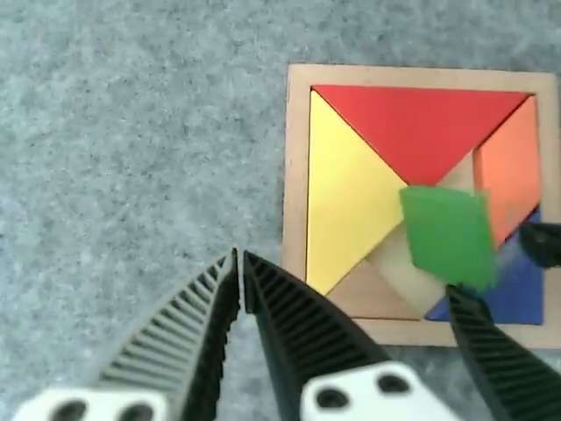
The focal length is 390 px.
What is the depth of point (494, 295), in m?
0.169
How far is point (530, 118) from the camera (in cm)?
17.6
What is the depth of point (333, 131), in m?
0.173
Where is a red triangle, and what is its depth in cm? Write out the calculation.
Pixel: (420, 123)
Edge pixels: (416, 184), (420, 88)
Apparent size = √((420 - 416)² + (184 - 88)²) = 96 px
True size ≈ 4.3 cm
Distance = focal length × true size / apparent size = 390 × 4.3 / 96 = 17.5 cm
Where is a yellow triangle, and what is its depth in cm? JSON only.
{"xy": [346, 197], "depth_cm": 17.0}
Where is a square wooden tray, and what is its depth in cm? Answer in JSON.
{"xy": [297, 158], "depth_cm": 17.3}
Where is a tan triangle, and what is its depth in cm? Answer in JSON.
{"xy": [367, 299], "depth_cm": 16.8}
